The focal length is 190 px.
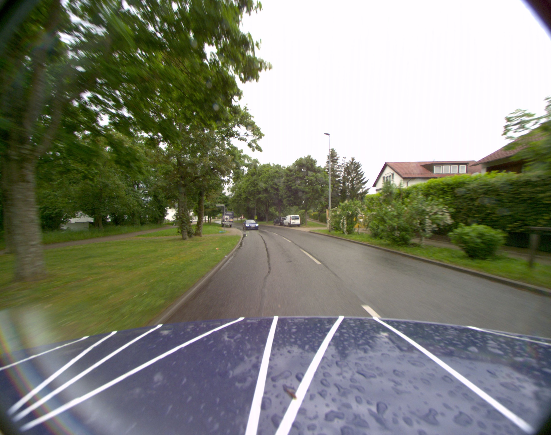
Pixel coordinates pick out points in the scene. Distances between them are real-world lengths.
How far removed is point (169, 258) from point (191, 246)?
3.10 meters

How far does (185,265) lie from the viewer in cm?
651

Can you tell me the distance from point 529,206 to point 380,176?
3298cm

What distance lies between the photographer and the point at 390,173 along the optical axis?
110 feet

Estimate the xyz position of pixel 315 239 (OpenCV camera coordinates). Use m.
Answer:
(2.77, 1.42, 13.75)

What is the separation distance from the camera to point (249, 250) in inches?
405

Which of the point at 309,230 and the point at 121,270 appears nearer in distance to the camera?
the point at 121,270

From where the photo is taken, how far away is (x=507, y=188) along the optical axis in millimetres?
6922

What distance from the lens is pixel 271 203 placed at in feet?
154

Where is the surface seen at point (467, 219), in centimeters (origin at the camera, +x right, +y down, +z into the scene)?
(826, 0, 838)

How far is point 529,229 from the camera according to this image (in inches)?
250

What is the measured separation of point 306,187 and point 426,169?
66.4ft

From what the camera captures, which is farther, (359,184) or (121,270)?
(359,184)

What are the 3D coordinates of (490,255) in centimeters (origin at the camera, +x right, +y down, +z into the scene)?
(610, 103, 551)

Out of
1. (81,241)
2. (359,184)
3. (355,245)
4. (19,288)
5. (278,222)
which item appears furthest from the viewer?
(359,184)

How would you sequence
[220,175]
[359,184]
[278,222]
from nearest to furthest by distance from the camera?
[220,175], [278,222], [359,184]

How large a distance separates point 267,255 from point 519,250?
30.7 feet

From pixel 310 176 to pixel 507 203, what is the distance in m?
23.3

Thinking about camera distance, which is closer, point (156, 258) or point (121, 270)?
point (121, 270)

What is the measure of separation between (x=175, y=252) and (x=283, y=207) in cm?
3771

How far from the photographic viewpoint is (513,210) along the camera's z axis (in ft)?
22.0

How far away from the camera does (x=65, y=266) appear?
247 inches

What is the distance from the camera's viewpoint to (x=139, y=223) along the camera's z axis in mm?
30170
